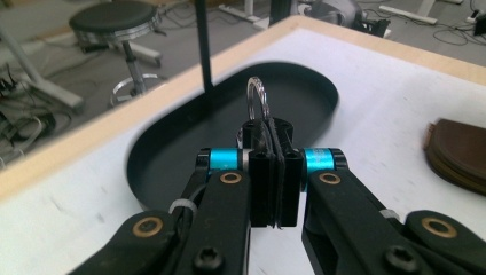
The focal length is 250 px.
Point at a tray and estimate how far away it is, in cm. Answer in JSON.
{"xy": [172, 166], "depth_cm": 28.6}
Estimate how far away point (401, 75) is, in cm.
41.9
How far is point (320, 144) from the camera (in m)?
0.309
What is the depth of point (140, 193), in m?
0.254
